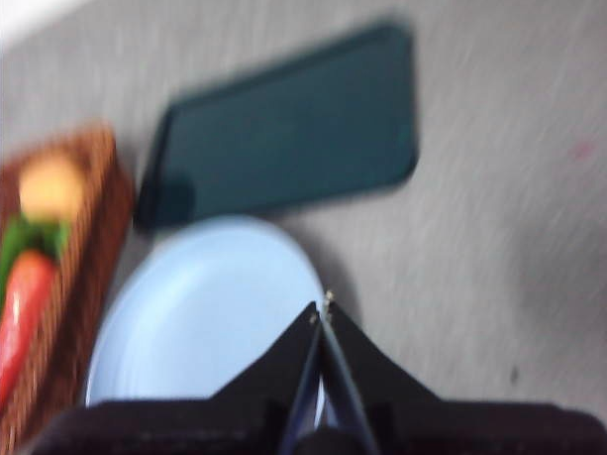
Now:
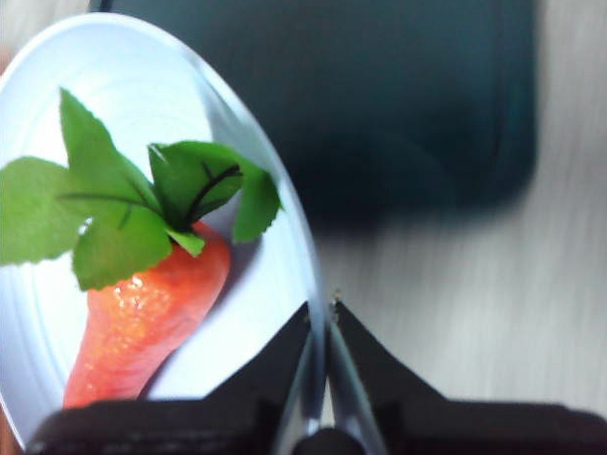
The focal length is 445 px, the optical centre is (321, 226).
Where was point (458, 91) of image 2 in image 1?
[379, 131]
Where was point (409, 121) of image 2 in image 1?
[353, 147]
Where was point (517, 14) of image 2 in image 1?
[408, 94]
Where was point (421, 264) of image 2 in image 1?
[356, 224]
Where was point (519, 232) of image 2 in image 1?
[410, 197]
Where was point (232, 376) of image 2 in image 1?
on the gripper
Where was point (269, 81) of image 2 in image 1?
[274, 137]
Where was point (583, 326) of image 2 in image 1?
[444, 240]
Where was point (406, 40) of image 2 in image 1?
[353, 110]
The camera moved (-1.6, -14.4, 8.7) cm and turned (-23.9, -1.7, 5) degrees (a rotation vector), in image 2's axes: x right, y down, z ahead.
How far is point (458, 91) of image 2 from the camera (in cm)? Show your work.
In image 1: (379, 131)
Lens distortion: small
With the camera's turn undone = (379, 131) rotated by (23.9, 1.7, -5) degrees = (387, -105)
Disparity in y = -105 − 91 = -196 px
Pixels from centre = -105 − 226 = -331 px
Depth = (focal length × move down − pixels from centre × move ahead) ÷ disparity = (445 × (-14.4) − (-331) × 8.7) ÷ (-196) = (-6408 − (-2879.7)) ÷ (-196) = -3528.3 ÷ (-196) = 18.0 cm
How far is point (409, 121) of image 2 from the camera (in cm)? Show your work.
In image 1: (353, 147)
Lens distortion: small
With the camera's turn undone = (353, 147) rotated by (23.9, 1.7, -5) degrees = (356, -78)
Disparity in y = -78 − 121 = -199 px
Pixels from centre = -78 − 226 = -304 px
Depth = (focal length × move down − pixels from centre × move ahead) ÷ disparity = (445 × (-14.4) − (-304) × 8.7) ÷ (-199) = (-6408 − (-2644.8)) ÷ (-199) = -3763.2 ÷ (-199) = 18.9 cm
